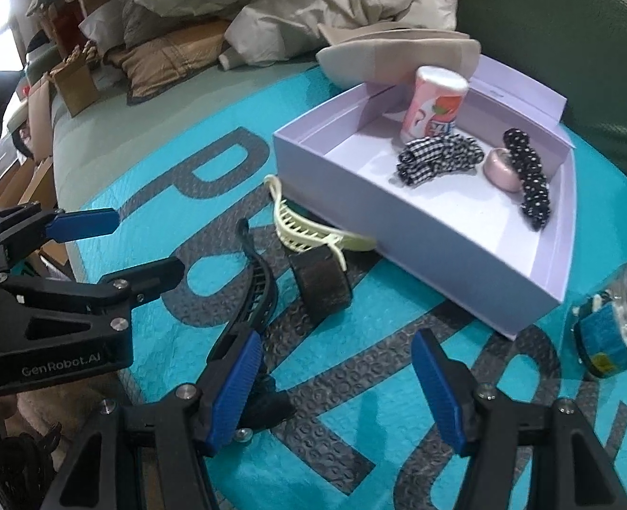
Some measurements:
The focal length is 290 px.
Tell me the distance from the camera to the gingham scrunchie at (438, 156). In centimetres, please.
22.9
I need to know if the teal bubble mailer at (385, 402) is closer than 8 cm to the camera.
no
What depth does the camera see the pink can at (433, 103) at? In centimetres, please.
21.4
Who's farther from the camera here, the surface at (345, 359) or the beige cap at (399, 53)?
beige cap at (399, 53)
I'm trying to figure out if the open lavender box at (433, 231) or the polka-dot clip at (528, 175) is closer to the camera. Which?
open lavender box
Please report the distance between the lens and the surface at (366, 277). In centimetres, please.
20.0
depth of the surface at (127, 227)
In centimetres, please.
23.3
